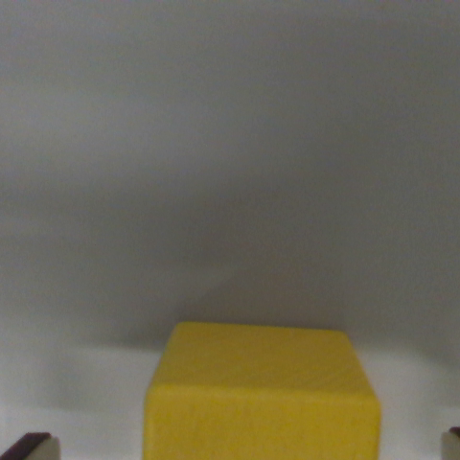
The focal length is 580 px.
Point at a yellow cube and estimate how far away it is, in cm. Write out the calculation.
Position in the image: (237, 392)
Endpoints: (148, 391), (373, 391)
Span in pixels = 373 − 148 = 225 px
Actual span ≈ 4.2 cm
Distance = focal length × actual span / span in pixels = 580 × 4.2 / 225 = 10.8 cm
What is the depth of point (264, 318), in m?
0.147
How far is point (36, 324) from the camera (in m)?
0.147
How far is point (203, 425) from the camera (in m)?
0.108
